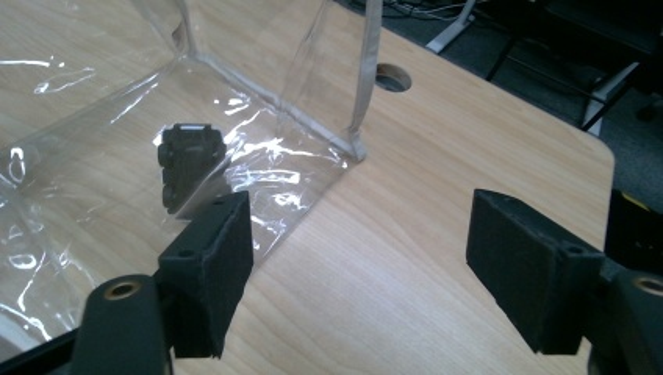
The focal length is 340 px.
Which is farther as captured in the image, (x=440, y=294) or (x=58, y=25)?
(x=58, y=25)

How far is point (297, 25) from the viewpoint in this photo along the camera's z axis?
1.304 feet

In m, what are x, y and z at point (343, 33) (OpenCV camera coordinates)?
(0.015, -0.183, 0.404)

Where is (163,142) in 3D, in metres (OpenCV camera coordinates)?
(-0.107, -0.028, 0.216)

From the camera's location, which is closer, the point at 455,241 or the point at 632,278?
the point at 632,278

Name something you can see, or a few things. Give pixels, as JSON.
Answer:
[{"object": "clear bag", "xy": [157, 117]}]

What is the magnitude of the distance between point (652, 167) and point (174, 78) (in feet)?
5.78

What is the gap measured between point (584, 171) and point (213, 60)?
1.284ft

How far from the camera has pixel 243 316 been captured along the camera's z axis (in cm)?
21.2

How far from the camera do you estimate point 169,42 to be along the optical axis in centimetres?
28.5

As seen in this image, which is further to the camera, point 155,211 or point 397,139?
point 397,139

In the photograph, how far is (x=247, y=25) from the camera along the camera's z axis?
37.9cm

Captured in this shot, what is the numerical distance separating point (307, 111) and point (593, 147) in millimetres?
317

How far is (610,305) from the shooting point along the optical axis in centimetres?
6.2

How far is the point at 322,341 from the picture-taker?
0.21m

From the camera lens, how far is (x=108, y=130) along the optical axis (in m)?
0.27

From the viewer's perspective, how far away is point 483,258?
0.298ft

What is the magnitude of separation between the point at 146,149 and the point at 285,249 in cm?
13.8
